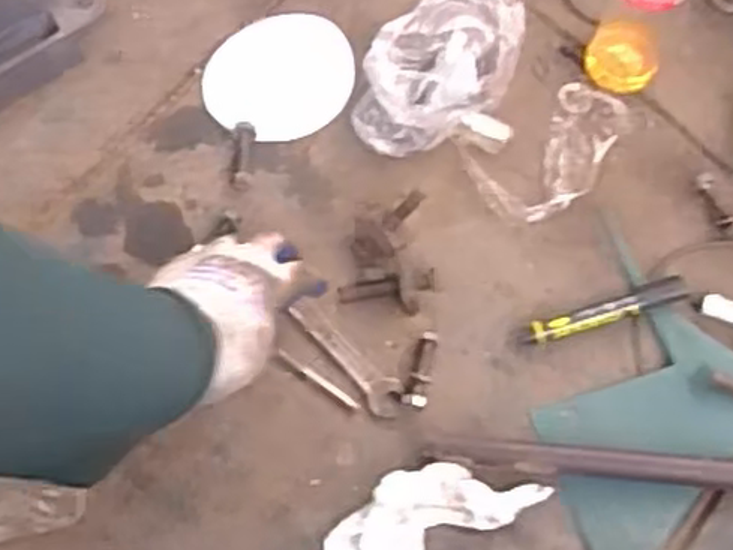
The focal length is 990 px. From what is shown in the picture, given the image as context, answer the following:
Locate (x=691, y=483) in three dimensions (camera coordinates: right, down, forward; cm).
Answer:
(22.3, 14.2, 69.3)

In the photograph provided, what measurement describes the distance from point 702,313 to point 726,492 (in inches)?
5.23

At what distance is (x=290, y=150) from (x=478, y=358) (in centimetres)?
23.2

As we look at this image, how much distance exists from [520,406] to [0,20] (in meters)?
0.53

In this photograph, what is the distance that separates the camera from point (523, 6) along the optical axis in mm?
845

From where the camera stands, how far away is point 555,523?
709 millimetres

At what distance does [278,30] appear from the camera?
0.86m

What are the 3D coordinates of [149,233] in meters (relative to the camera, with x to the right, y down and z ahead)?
(-0.175, -0.034, 0.804)

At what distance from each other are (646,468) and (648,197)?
22.2 cm

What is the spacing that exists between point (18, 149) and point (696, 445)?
0.59 m

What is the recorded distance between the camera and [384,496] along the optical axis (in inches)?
27.93

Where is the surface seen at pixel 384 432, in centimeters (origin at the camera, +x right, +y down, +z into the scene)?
(1.3, 11.4, 73.8)

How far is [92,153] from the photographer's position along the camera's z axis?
0.84m

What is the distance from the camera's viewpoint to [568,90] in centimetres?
82.9

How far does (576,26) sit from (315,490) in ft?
1.46

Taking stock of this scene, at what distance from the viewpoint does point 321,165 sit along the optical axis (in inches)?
32.26

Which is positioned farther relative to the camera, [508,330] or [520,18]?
[520,18]

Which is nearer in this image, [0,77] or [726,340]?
[726,340]

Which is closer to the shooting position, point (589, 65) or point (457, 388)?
point (457, 388)

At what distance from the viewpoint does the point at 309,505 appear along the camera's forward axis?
2.388 ft

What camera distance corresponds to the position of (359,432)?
740 mm
